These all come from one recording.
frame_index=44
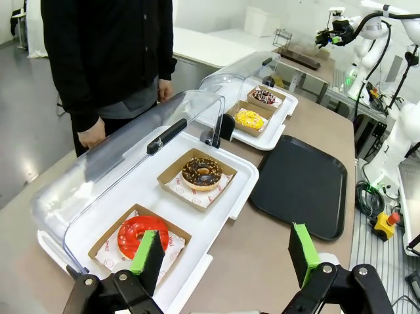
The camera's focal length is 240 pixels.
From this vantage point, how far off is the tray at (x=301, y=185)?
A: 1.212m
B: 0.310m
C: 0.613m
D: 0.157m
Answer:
C
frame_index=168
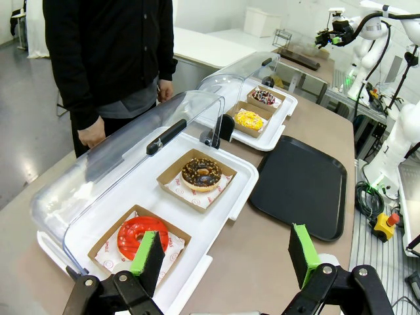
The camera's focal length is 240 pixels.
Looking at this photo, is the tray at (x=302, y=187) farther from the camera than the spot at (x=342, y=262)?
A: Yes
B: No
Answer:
A
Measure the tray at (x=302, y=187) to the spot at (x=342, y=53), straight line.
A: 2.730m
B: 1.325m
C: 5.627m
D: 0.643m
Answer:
A
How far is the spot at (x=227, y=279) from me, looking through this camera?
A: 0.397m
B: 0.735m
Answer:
A
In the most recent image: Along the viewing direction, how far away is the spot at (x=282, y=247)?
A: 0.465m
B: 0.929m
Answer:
A
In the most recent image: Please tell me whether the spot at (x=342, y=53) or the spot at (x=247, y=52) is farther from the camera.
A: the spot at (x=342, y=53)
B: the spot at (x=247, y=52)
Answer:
A
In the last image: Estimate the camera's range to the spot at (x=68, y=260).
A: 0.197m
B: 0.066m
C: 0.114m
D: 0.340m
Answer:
D
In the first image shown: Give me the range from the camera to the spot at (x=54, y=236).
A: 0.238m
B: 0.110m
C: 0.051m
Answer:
A
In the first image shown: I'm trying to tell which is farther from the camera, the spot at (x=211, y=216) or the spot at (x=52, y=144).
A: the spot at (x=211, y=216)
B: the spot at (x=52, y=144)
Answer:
B
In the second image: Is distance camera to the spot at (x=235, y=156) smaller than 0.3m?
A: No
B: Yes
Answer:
A
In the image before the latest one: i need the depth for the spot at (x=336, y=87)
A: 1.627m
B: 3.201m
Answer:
A
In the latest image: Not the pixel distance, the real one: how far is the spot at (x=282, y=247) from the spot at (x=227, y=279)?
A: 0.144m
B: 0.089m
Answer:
A
